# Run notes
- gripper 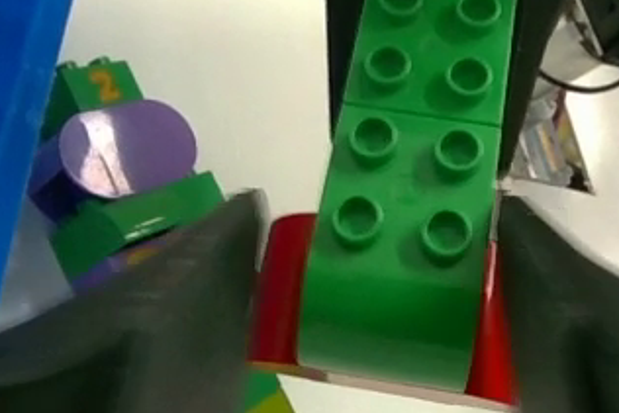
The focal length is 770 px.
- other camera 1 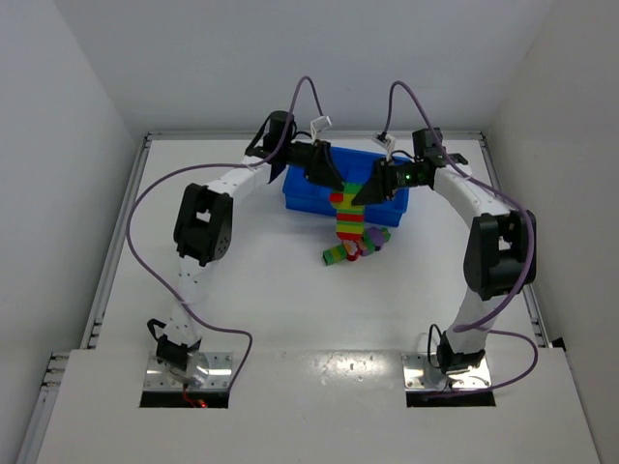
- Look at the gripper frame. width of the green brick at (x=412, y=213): 3.0 cm
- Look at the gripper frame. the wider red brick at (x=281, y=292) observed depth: 15.5 cm
